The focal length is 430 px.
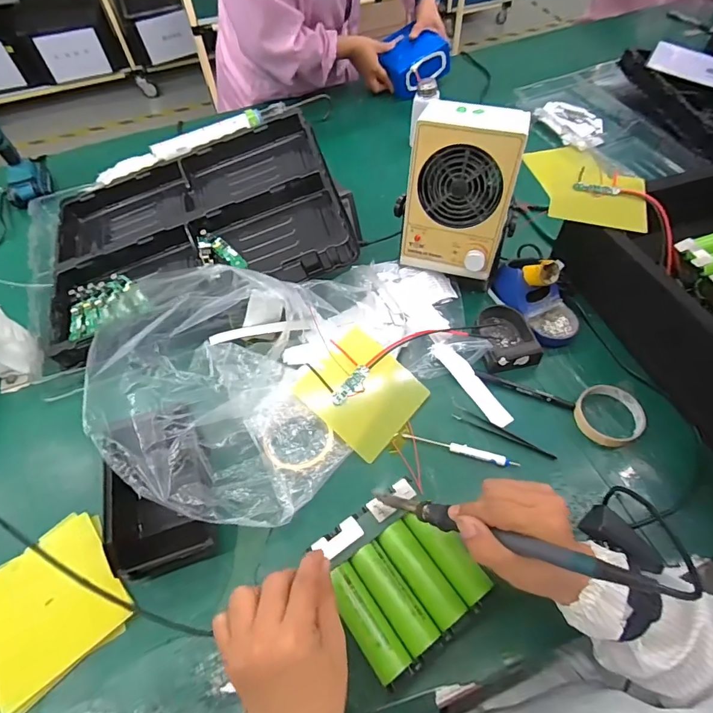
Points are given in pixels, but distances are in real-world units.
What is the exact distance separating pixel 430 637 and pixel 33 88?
8.956 ft

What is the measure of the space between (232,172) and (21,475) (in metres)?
0.580

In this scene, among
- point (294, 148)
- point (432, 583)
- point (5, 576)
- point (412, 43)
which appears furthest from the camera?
point (412, 43)

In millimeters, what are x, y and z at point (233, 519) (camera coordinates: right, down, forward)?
(-130, 172, 455)

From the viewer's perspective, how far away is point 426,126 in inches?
21.12

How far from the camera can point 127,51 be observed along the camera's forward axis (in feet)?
7.120

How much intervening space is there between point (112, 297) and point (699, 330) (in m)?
0.800

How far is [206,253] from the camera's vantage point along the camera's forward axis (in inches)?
26.01

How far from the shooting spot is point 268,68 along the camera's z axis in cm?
92.6

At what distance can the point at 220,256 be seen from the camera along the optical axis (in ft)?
2.154

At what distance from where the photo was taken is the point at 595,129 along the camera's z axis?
891 millimetres

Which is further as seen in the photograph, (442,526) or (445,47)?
(445,47)

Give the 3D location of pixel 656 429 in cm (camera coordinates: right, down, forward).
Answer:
(38.2, 9.3, 54.7)

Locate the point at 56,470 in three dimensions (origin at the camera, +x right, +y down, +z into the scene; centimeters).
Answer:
(-44.0, 16.8, 63.6)

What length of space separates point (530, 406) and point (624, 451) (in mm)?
123

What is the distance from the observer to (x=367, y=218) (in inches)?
46.38

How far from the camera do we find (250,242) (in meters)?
0.676

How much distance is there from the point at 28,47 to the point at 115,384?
2426 mm

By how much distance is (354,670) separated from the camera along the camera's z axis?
427 millimetres

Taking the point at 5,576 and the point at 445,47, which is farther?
the point at 445,47

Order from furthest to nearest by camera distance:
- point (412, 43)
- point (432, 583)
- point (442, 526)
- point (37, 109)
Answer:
point (37, 109) → point (412, 43) → point (432, 583) → point (442, 526)

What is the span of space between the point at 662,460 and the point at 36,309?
0.911 meters

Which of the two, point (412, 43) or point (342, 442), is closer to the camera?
point (342, 442)
